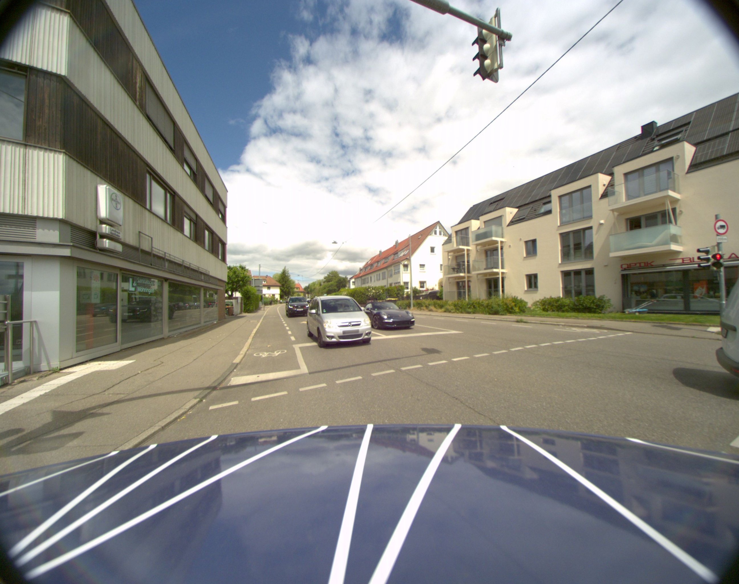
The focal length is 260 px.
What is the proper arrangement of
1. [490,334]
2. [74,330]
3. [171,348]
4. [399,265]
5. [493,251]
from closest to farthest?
[74,330]
[171,348]
[490,334]
[493,251]
[399,265]

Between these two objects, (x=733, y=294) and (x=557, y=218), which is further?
(x=557, y=218)

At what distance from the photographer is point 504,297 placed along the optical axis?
749 inches

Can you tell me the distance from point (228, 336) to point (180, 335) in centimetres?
201

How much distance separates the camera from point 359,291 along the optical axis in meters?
42.2

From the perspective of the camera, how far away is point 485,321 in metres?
16.4

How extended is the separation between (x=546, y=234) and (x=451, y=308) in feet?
29.7

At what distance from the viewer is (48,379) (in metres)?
5.16

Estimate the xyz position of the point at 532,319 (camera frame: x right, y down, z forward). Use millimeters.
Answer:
(9402, 1429, 15132)

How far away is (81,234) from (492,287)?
25.7 metres

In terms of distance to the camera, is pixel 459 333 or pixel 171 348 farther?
pixel 459 333

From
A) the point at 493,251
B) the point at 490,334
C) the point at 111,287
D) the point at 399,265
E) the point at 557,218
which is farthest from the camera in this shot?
the point at 399,265

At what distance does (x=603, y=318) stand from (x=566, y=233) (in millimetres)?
8313

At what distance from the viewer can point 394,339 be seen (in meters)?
9.63

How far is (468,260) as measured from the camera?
1052 inches

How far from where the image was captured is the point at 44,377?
5.17 meters

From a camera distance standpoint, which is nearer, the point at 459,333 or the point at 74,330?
the point at 74,330

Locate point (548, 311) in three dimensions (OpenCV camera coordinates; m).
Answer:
(12.57, 1.17, 18.34)

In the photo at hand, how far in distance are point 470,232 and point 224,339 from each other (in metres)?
23.9

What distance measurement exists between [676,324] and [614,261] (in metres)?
16.3

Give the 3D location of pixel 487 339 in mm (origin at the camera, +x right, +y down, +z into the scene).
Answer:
(4202, 1585, 9333)

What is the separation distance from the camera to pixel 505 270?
22776 millimetres

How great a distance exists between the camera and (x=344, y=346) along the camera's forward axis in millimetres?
8502
